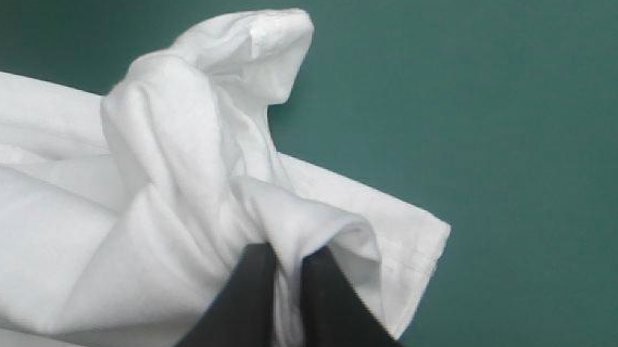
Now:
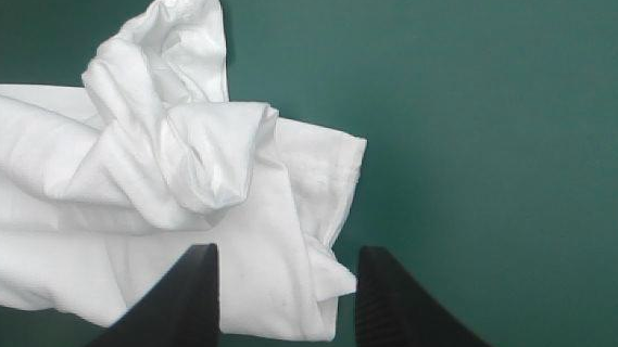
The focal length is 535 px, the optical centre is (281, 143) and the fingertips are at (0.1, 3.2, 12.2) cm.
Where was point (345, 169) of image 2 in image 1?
[425, 258]
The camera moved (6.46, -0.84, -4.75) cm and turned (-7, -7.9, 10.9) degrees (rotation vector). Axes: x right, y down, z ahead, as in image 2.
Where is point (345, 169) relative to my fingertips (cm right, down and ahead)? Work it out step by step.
In image 1: (425, 258)
Lens distortion: small
With the camera's turn undone = (425, 258) rotated by (7, 7.9, -10.9) degrees = (518, 158)
Parallax in x = 518 - 345 = 173 px
Pixels from centre = 518 - 281 = 237 px
Depth = (focal length × move right - pixels from centre × move ahead) / parallax = (535 × 6.46 - 237 × (-4.75)) / 173 = (3456.1 - (-1125.75)) / 173 = 4581.85 / 173 = 26.5 cm
Right of the camera = (x - centre x) × depth / focal length = (345 - 281) × 26.5 / 535 = 3.2 cm
Down from the camera = (y - centre y) × depth / focal length = (169 - 143) × 26.5 / 535 = 1.3 cm
Offset = (right, down, depth) - fingertips = (3.2, 1.3, 26.5) - (0.1, 3.2, 12.2) = (3.1, -1.9, 14.3) cm
Between the fingers? no
